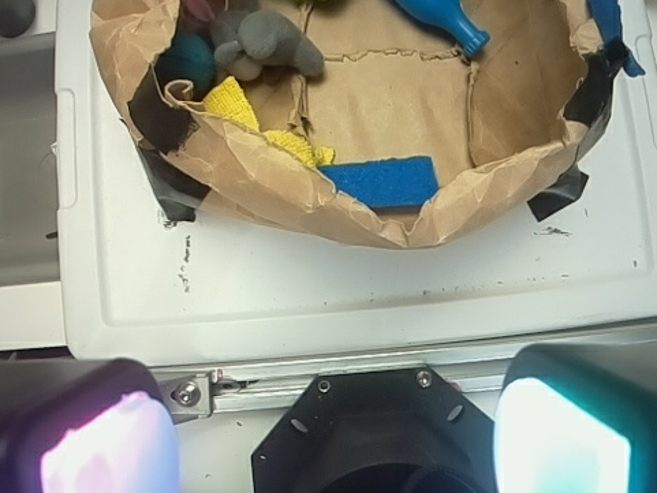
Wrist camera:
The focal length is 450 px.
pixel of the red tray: Red tray not found
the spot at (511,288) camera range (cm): 28.4
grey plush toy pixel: (261,37)
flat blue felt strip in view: Yes
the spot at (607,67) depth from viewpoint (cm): 16.7
